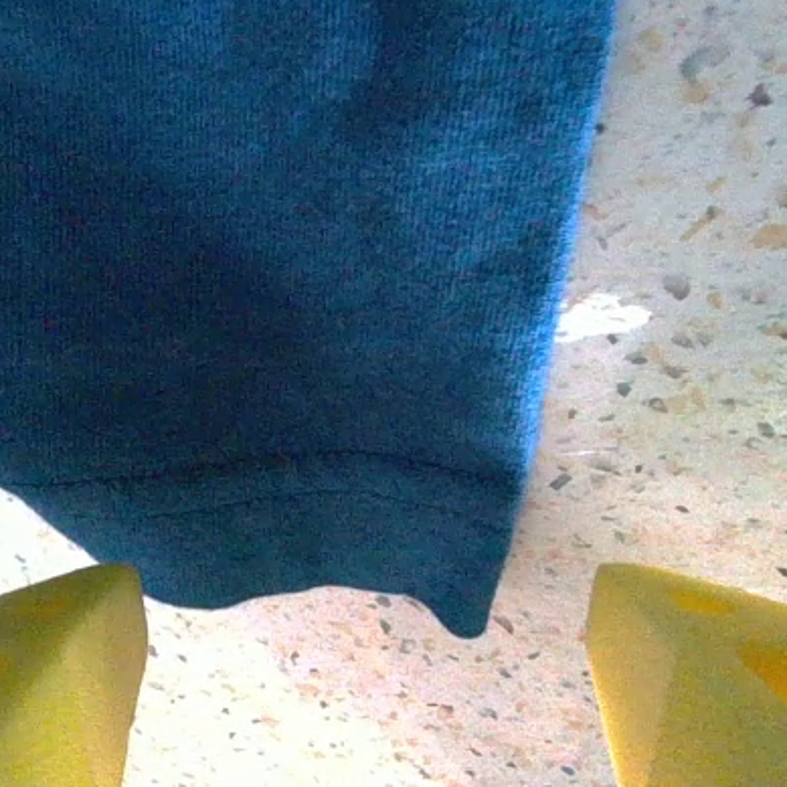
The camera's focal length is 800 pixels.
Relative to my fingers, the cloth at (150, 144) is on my left.
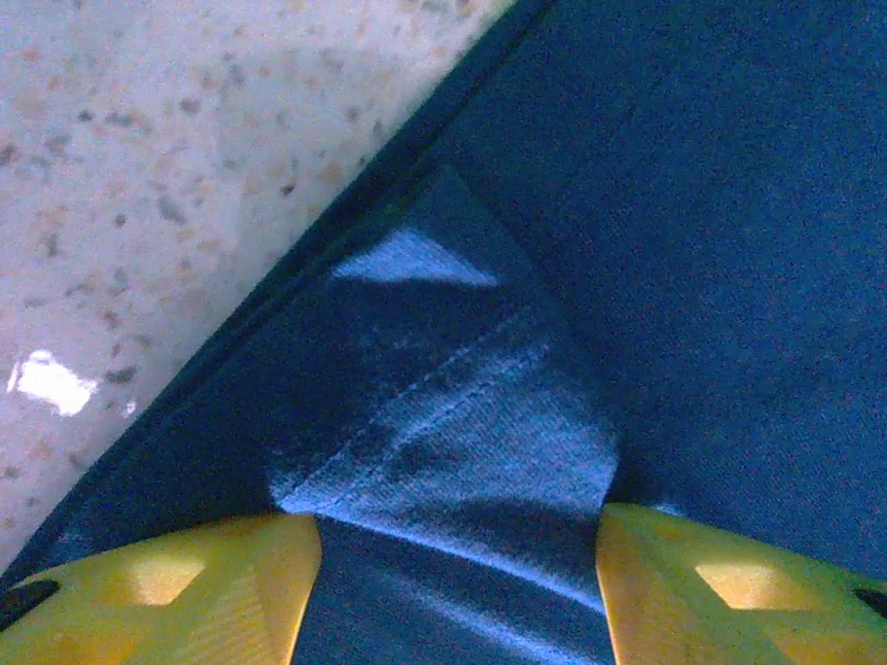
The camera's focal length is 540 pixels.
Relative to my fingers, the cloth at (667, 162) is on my right.
